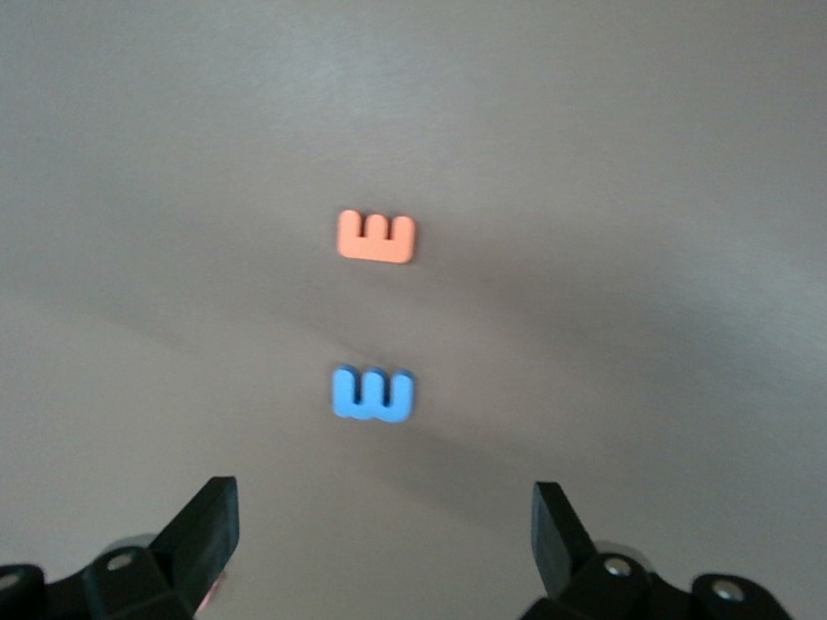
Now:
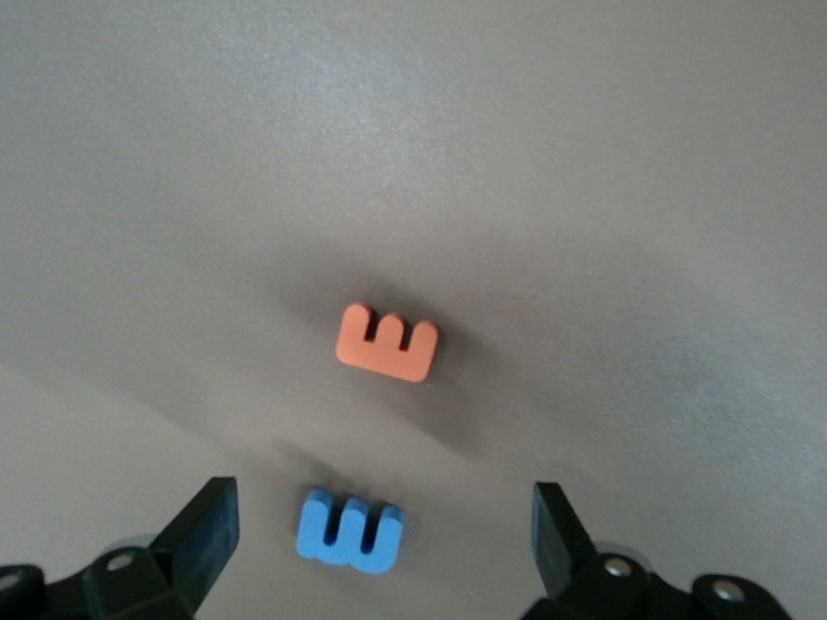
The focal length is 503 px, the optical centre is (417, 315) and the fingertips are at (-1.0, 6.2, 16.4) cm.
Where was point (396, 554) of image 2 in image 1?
[410, 405]
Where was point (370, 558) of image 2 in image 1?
[391, 410]
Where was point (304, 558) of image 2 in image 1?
[341, 418]
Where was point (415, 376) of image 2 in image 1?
[401, 258]
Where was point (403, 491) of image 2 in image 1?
[410, 354]
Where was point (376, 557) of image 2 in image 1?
[396, 409]
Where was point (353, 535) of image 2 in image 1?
[375, 394]
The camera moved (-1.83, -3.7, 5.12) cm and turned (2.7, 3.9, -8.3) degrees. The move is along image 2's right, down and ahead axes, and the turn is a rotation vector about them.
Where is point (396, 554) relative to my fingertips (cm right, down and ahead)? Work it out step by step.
Match in image 1: (410, 405)
Lens distortion: small
With the camera's turn undone = (410, 405) rotated by (-2.7, -3.9, 8.3) degrees = (361, 426)
Parallax in y = 426 - 554 = -128 px
Pixels from centre = 426 - 315 = 111 px
Depth = (focal length × move down - pixels from centre × move ahead) / parallax = (503 × (-3.7) - 111 × 5.12) / (-128) = (-1861.1 - 568.32) / (-128) = -2429.42 / (-128) = 19.0 cm
Right of the camera = (x - centre x) × depth / focal length = (396 - 417) × 19.0 / 503 = -0.8 cm
Down from the camera = (y - centre y) × depth / focal length = (554 - 315) × 19.0 / 503 = 9.0 cm
Offset = (right, down, depth) - fingertips = (-0.8, 9.0, 19.0) - (-1.0, 6.2, 16.4) = (0.2, 2.8, 2.6) cm
Would closing now pinch that exact spot? no
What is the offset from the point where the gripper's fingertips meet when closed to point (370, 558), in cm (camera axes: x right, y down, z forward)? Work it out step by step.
Match in image 1: (391, 410)
Lens distortion: small
With the camera's turn undone = (391, 410) rotated by (-2.7, -3.9, 8.3) degrees = (341, 428)
Parallax in y = 428 - 558 = -130 px
Pixels from centre = 428 - 315 = 113 px
Depth = (focal length × move down - pixels from centre × move ahead) / parallax = (503 × (-3.7) - 113 × 5.12) / (-130) = (-1861.1 - 578.56) / (-130) = -2439.66 / (-130) = 18.8 cm
Right of the camera = (x - centre x) × depth / focal length = (370 - 417) × 18.8 / 503 = -1.8 cm
Down from the camera = (y - centre y) × depth / focal length = (558 - 315) × 18.8 / 503 = 9.1 cm
Offset = (right, down, depth) - fingertips = (-1.8, 9.1, 18.8) - (-1.0, 6.2, 16.4) = (-0.8, 2.9, 2.4) cm
Would closing now pinch that exact spot? no
